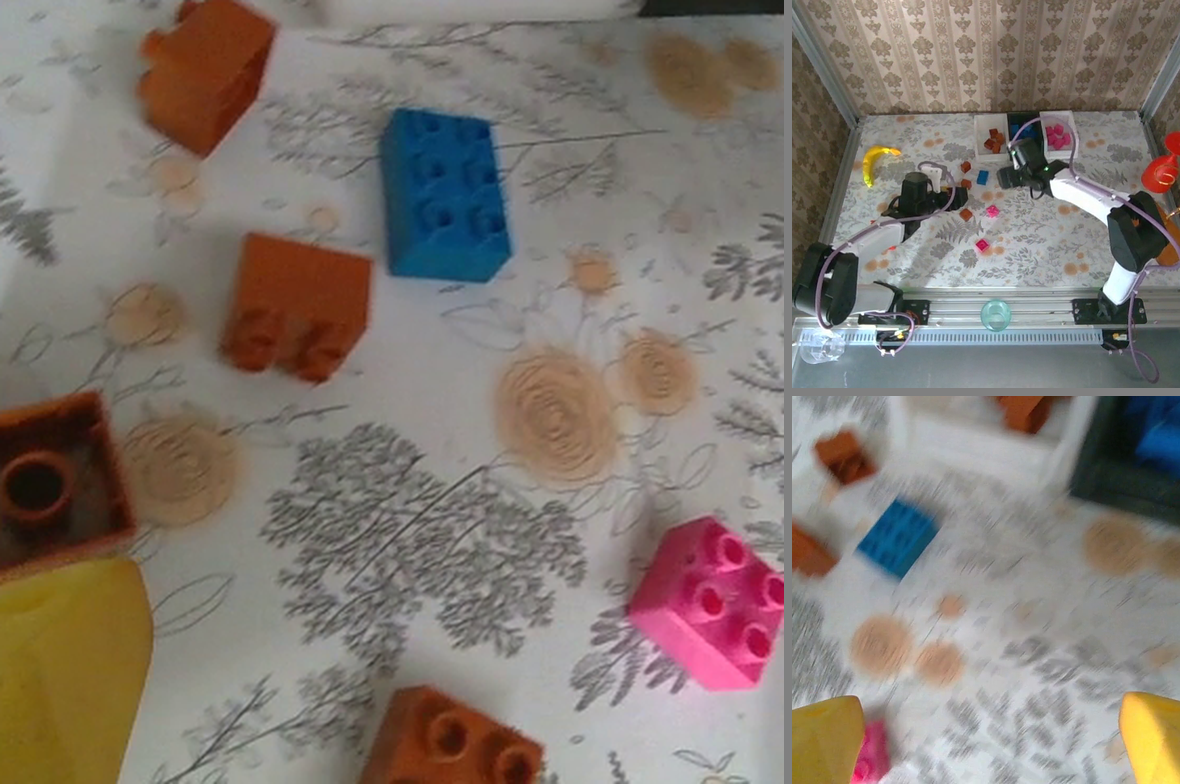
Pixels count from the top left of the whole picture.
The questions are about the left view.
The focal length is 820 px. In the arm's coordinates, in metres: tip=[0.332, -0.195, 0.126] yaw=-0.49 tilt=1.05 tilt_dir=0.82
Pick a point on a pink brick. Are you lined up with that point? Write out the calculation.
Pink brick: at (715, 597)
Spot straight below the gripper: (278, 685)
Offset right in the picture ≈ 0.104 m
Offset up in the picture ≈ 0.022 m
Picture right, in the arm's axes = (cos(yaw), sin(yaw)) = (cos(-0.49), sin(-0.49)) = (0.882, -0.471)
Picture up, in the arm's axes = (-sin(yaw), cos(yaw)) = (0.471, 0.882)
Move = offset right * picture right + offset up * picture up = 0.104 * (0.882, -0.471) + 0.022 * (0.471, 0.882) = (0.102, -0.030) m
Target = tip + move = (0.332, -0.195) + (0.102, -0.030) = (0.434, -0.225) m
Distance to move = sqrt(0.102^2 + (-0.030)^2) = 0.106 m
Lined up (within 0.02 m)? 0.106 >= 0.02, so no
